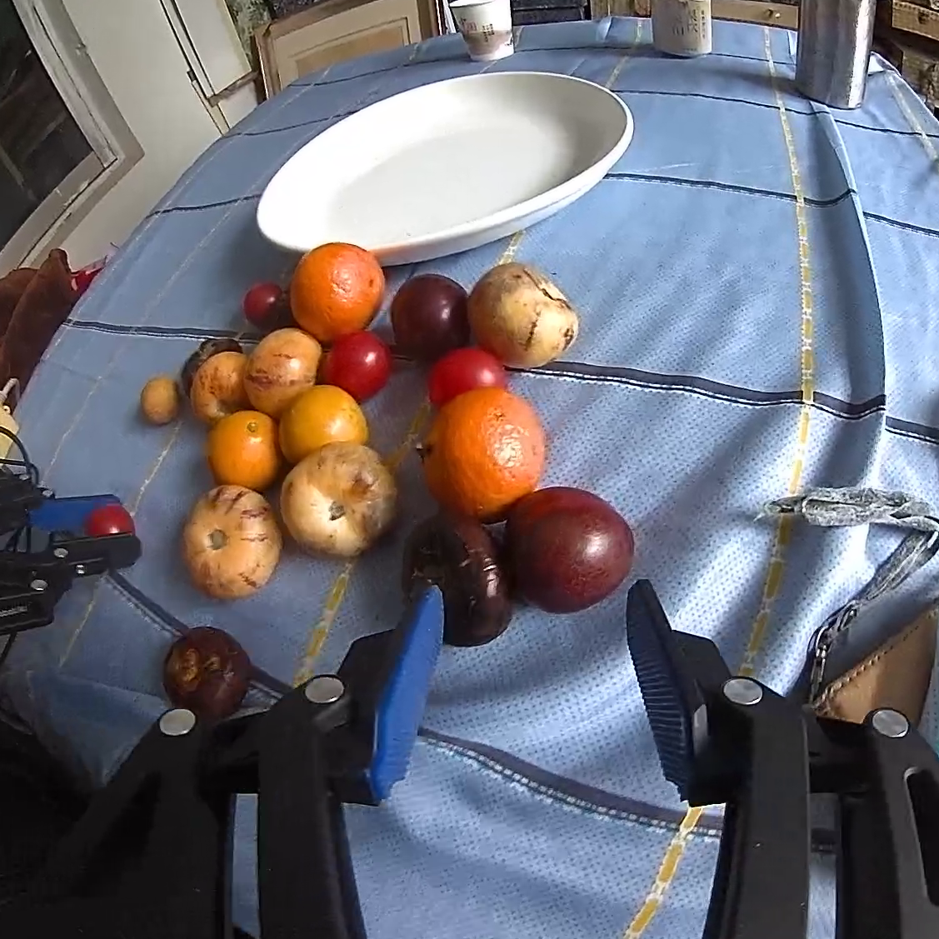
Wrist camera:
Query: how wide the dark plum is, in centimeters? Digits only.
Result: 3.8
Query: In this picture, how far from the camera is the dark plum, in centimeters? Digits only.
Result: 14.4
